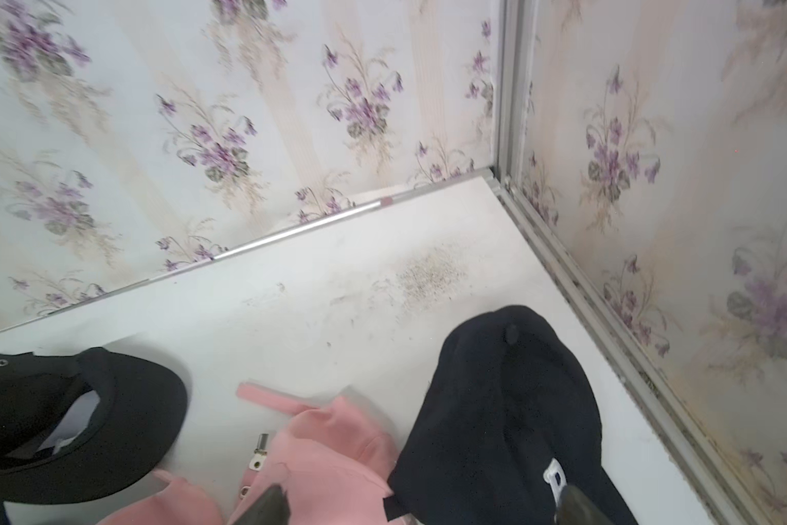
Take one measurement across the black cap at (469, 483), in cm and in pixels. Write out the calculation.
True size ≈ 18.4 cm
Opposite edges: (388, 514), (601, 435)
Size in pixels = √((601 - 388)² + (514 - 435)²) = 227 px
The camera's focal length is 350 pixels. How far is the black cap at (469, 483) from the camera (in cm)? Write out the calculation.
Depth = focal length × true size / size in pixels = 350 × 18.4 / 227 = 28.4 cm
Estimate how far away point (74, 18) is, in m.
0.369
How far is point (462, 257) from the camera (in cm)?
49.1
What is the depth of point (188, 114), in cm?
45.9
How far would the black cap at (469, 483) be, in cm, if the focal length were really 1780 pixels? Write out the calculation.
Depth = focal length × true size / size in pixels = 1780 × 18.4 / 227 = 144.3 cm
